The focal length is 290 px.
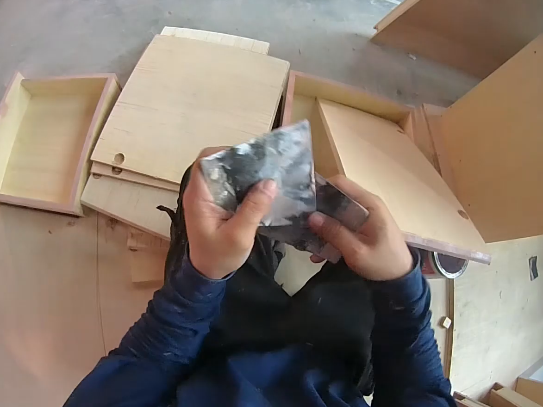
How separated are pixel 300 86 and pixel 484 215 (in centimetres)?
80.0

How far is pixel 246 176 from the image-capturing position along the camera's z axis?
26.0cm

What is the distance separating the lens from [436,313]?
0.84 meters

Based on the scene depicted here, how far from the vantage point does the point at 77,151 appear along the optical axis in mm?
674

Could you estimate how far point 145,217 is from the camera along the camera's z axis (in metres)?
0.70

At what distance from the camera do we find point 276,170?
26.1cm

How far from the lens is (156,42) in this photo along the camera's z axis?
2.532ft

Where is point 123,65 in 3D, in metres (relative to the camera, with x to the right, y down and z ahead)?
(-0.555, -0.540, 0.900)

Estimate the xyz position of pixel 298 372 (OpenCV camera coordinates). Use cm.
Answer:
(3.5, 19.7, 29.2)

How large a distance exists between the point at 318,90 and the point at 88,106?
2.302ft

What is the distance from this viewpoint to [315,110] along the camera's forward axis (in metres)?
0.80

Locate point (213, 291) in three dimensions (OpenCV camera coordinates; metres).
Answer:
(-0.059, 0.089, 0.278)

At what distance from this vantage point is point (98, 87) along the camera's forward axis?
69.0 cm

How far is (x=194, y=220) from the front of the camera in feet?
0.86
